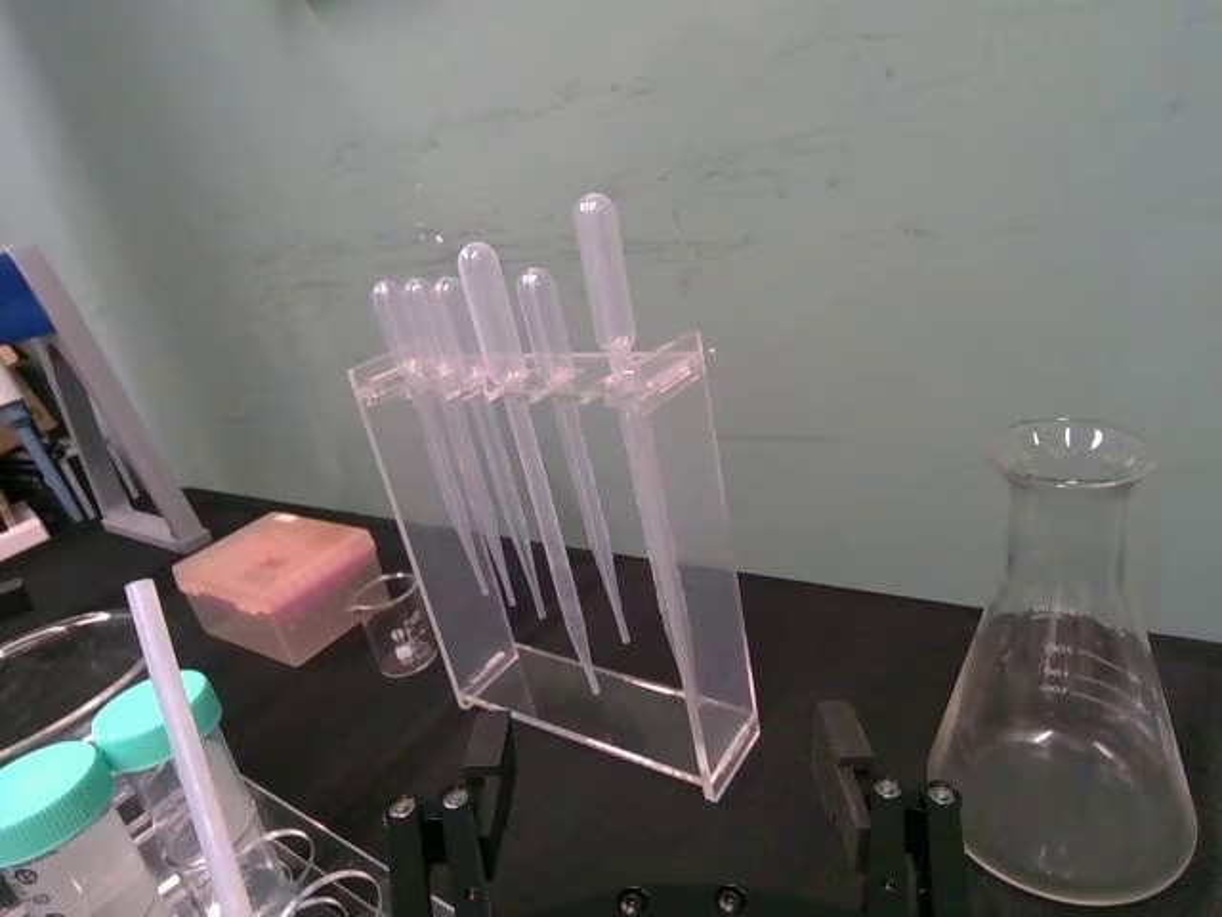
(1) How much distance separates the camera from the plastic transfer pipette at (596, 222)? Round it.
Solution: Around 0.24 metres.
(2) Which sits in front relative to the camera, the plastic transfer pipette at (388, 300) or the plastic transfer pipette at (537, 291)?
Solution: The plastic transfer pipette at (537, 291).
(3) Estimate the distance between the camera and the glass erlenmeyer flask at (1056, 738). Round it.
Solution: Around 0.23 metres.
